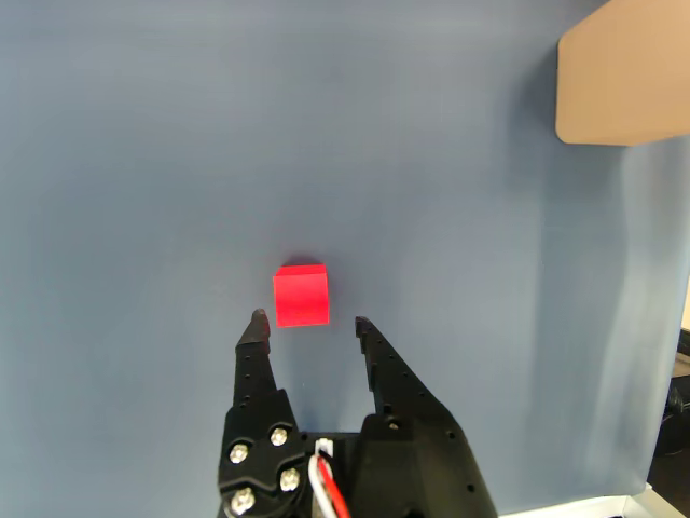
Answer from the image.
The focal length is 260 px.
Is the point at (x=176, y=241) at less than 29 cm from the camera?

yes

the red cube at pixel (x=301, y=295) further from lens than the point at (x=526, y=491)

no

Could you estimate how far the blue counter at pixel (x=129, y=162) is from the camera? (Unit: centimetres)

Maybe 16.8 cm.

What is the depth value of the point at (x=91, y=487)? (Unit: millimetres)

Approximately 200 mm.

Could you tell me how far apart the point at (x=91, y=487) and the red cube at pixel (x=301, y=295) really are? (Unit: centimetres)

About 23.5 cm.

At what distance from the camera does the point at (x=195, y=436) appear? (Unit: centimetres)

Approximately 19.9 cm.

